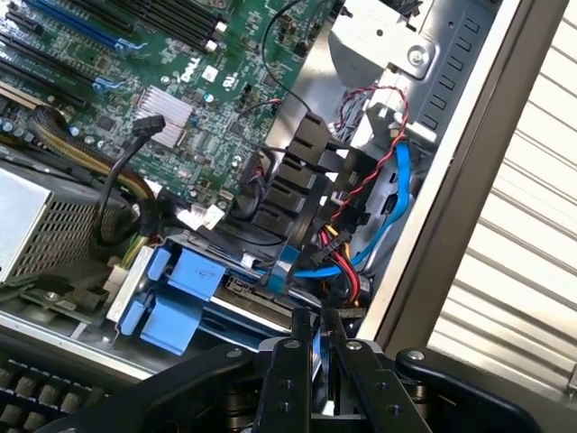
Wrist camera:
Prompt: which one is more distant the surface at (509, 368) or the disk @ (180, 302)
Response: the surface at (509, 368)

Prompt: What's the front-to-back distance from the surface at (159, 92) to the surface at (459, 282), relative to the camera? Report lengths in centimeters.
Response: 9.2 cm

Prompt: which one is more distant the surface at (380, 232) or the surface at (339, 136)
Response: the surface at (339, 136)

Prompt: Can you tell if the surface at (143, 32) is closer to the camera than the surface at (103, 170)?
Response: no

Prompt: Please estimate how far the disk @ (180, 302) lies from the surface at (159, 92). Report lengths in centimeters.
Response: 20.9 cm

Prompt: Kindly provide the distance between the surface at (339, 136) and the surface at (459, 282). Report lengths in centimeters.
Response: 23.1 cm

